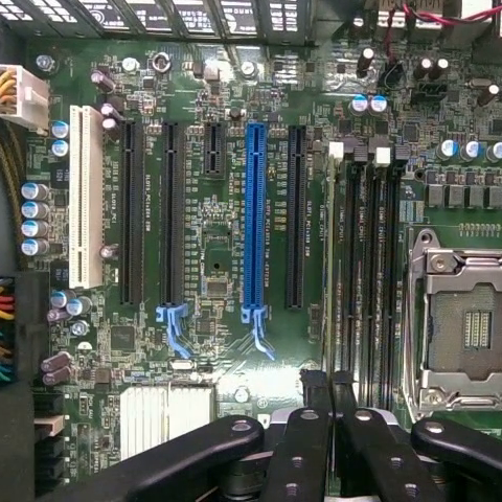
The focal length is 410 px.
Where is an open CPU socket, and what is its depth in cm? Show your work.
Pixel: (479, 325)
Edge pixels: (478, 409), (484, 249)
Apparent size = √((484 - 478)² + (409 - 249)²) = 160 px
True size ≈ 8.3 cm
Distance from the camera = focal length × true size / apparent size = 410 × 8.3 / 160 = 21.3 cm
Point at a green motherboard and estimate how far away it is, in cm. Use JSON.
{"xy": [469, 188], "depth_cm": 21.0}
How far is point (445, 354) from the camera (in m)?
0.214
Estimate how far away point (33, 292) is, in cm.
19.5
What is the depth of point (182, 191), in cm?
20.7
